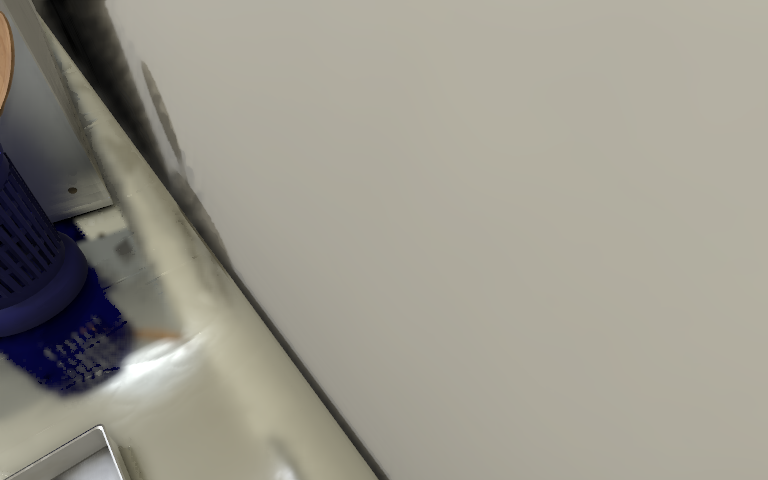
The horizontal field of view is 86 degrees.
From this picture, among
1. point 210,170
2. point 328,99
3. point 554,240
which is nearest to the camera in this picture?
point 554,240

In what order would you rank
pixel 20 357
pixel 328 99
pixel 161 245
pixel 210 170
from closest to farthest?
pixel 328 99 → pixel 210 170 → pixel 20 357 → pixel 161 245

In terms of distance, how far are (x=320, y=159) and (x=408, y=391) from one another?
0.138 m

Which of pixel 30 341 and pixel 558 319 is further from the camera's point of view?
pixel 30 341

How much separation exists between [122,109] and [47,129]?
18.5 cm

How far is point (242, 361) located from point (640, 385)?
376mm

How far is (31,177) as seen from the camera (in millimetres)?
439

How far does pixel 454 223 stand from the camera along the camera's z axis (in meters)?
0.134

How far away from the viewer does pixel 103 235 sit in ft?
1.595

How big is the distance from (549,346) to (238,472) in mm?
326

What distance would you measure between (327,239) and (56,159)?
1.307ft

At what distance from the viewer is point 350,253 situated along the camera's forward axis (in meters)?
0.208

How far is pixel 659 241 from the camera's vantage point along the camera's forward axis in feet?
0.282

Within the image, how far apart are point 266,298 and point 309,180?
0.791 ft

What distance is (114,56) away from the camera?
17.75 inches

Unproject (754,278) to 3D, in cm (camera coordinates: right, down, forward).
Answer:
(6.8, 0.7, 7.6)

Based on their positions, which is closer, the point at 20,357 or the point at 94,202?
the point at 20,357

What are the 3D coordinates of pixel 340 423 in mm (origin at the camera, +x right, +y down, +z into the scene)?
(-44, 186, 415)

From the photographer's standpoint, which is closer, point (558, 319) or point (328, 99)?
point (558, 319)

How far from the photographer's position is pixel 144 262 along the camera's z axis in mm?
469

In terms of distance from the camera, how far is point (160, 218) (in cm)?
51.2

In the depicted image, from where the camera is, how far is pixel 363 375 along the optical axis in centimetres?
28.4

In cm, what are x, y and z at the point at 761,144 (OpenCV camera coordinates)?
(6.1, -1.5, 6.6)
